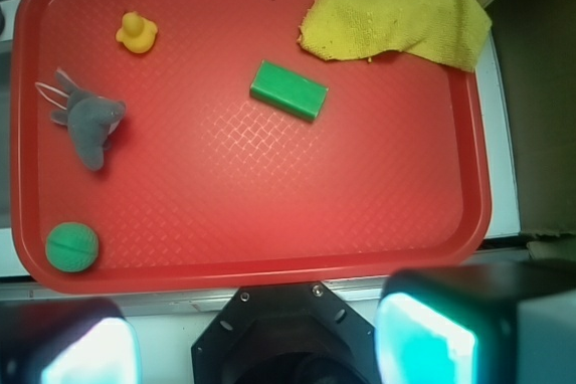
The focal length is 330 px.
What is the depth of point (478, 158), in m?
0.279
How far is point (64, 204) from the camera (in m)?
0.280
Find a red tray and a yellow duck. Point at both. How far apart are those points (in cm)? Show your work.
Red tray: at (219, 190), depth ≈ 28.3 cm
Yellow duck: at (137, 34), depth ≈ 27.4 cm
Gap in the image plane ≈ 15.0 cm
Depth gap = 28.3 − 27.4 = 0.9 cm
Distance = √(gap in the image plane² + depth gap²) = √(15.0² + 0.9²) = 15.0 cm
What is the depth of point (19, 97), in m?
0.274
